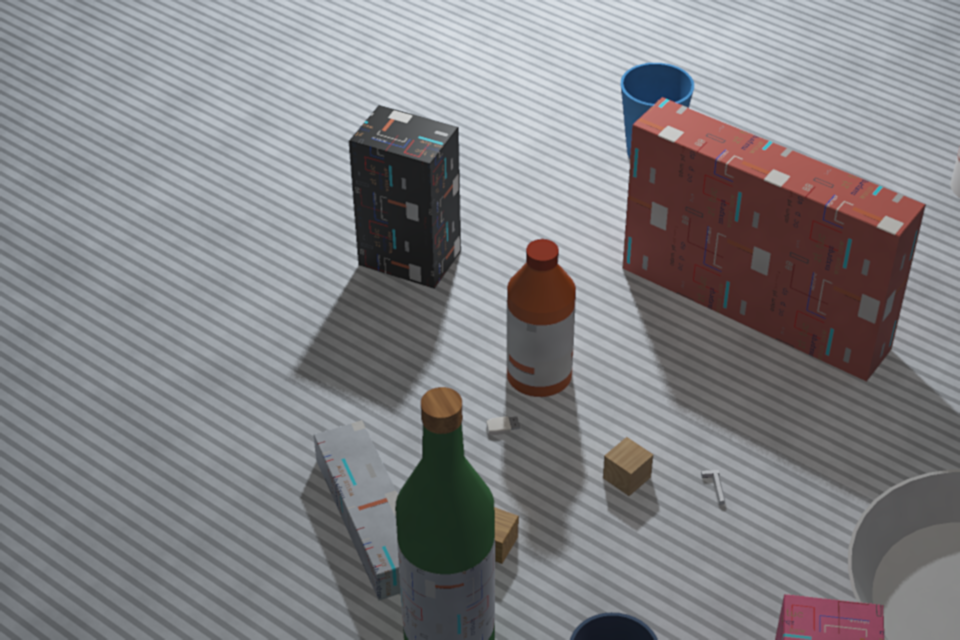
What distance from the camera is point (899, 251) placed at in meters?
1.49

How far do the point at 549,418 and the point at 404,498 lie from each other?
35.6 cm

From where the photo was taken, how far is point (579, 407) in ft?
5.18

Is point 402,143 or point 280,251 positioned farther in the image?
point 280,251

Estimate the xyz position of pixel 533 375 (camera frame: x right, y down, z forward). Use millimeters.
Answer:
(51, 53, 1570)

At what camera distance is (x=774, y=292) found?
1.61 meters

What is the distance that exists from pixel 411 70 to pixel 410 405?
1.803ft

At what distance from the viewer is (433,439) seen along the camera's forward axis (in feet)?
3.88

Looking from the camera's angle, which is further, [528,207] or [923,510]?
[528,207]

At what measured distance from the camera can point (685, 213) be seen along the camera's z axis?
1617mm

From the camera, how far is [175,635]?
4.573ft

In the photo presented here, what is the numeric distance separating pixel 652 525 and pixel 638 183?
356mm

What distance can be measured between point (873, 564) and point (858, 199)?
0.33m

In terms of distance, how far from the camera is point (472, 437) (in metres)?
1.55

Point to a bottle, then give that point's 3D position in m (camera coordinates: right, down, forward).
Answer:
(445, 533), at (-0.026, 0.159, 1.223)

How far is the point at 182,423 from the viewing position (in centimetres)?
156.8

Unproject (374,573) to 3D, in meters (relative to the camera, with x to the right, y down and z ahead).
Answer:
(-0.090, 0.215, 1.400)
